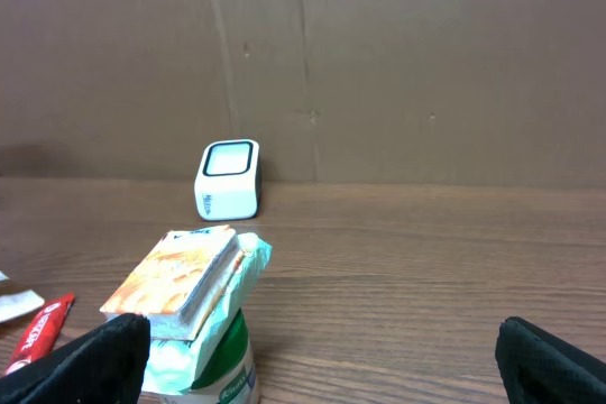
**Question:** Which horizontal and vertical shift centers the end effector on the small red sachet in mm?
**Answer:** left 268 mm / down 186 mm

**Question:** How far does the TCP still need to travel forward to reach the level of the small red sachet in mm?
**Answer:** 181 mm

